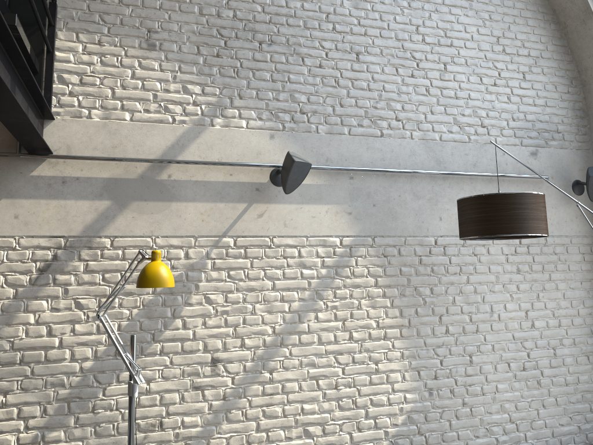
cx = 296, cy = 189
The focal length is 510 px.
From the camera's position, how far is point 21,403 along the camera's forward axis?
121 inches

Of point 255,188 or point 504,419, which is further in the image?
point 504,419

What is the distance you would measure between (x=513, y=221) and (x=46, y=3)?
317cm

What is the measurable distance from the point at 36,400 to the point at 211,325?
1.12m

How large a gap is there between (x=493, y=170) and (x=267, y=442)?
9.20 feet

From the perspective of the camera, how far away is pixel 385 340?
3842 mm

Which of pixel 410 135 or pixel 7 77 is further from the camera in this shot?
pixel 410 135

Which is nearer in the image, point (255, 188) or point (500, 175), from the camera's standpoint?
point (255, 188)

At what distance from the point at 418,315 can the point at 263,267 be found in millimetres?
1284

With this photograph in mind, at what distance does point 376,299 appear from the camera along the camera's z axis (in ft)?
12.7

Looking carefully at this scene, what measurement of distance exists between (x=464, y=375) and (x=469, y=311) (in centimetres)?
49

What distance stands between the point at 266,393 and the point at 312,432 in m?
0.43

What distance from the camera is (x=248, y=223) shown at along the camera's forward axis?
3655 mm

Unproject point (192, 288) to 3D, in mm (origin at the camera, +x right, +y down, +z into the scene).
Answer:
(-704, 675, 3471)

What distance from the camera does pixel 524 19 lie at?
15.5 feet

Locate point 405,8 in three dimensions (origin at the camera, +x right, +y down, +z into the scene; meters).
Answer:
(0.93, -1.53, 4.35)

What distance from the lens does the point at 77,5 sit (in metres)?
3.53

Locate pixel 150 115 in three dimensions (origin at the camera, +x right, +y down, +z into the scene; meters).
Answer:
(-1.01, -0.52, 3.57)

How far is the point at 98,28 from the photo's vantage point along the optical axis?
11.6 feet

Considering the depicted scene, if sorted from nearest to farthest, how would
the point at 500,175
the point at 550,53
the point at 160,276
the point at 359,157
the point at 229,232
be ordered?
the point at 160,276 < the point at 229,232 < the point at 359,157 < the point at 500,175 < the point at 550,53

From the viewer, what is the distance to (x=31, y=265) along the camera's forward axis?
320cm

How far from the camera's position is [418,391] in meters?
3.86

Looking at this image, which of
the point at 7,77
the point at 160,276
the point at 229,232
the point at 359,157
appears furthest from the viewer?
the point at 359,157
